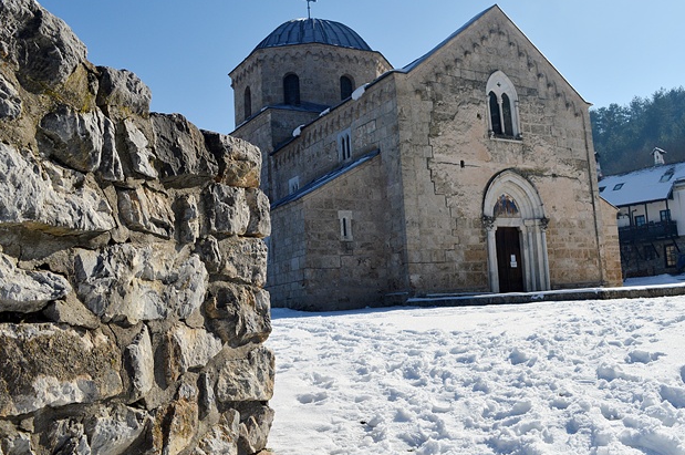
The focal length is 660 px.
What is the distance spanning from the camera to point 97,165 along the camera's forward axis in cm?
296

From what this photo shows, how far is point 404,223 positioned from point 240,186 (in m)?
11.9

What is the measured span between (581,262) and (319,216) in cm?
783

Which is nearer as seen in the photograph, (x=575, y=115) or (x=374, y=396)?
(x=374, y=396)

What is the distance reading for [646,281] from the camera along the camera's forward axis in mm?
31226

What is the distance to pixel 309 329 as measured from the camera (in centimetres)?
988

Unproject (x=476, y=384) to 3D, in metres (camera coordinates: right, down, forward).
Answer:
(1.16, 1.36, 5.73)

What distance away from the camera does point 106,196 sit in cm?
302

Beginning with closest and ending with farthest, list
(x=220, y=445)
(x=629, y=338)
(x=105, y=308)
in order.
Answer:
(x=105, y=308) < (x=220, y=445) < (x=629, y=338)

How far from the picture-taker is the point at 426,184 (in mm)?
16124

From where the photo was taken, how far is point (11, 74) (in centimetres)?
262

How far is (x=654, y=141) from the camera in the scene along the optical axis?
237 feet

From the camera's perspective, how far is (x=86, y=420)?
2.76 m

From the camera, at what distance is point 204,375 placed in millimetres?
3524

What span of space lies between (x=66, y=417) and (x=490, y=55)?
1691cm

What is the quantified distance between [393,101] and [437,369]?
10.8 meters

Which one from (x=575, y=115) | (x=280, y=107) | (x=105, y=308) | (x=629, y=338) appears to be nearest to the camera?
(x=105, y=308)

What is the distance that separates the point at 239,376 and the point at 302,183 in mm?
17241

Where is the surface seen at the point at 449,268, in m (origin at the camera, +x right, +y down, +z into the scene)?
(2.61, 0.99, 16.05)

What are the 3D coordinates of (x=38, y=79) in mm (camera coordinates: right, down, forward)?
(-1252, -610, 2723)

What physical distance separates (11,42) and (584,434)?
4024 millimetres

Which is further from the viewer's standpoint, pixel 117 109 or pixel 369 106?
pixel 369 106

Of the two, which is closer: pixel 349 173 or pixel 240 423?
pixel 240 423
